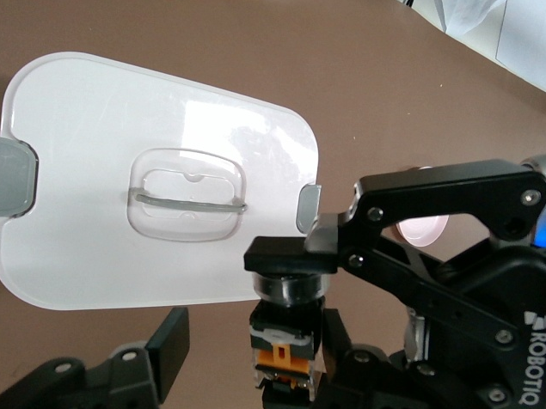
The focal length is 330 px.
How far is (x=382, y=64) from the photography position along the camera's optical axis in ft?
2.193

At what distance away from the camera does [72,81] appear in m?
0.291

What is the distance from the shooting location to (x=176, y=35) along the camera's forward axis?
0.474 metres

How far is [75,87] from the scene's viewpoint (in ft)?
0.958

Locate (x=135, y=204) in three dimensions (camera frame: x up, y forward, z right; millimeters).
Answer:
(0, 326, -135)

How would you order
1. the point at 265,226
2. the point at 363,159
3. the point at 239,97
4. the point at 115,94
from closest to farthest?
the point at 115,94 < the point at 239,97 < the point at 265,226 < the point at 363,159

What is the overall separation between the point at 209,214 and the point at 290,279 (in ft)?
0.761

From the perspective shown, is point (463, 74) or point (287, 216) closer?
point (287, 216)

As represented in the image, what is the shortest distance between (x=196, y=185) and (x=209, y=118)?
0.072 meters

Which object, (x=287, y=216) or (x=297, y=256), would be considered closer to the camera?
(x=297, y=256)

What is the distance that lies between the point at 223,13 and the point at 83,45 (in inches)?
8.02

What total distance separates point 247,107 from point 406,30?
51.3 centimetres

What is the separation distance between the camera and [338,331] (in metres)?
0.134

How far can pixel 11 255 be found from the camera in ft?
0.921

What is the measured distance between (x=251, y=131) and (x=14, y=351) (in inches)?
15.97

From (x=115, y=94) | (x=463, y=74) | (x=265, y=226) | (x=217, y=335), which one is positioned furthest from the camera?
(x=463, y=74)

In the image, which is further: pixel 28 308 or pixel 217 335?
pixel 217 335

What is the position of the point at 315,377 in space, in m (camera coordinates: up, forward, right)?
(-0.083, 0.158, 0.020)

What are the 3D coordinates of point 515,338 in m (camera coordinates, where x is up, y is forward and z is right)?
(-0.047, 0.116, 0.086)

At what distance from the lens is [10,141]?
0.895 feet

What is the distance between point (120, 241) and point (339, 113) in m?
0.458

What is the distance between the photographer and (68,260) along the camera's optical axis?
30.3cm

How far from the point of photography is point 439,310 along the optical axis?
12.6 centimetres
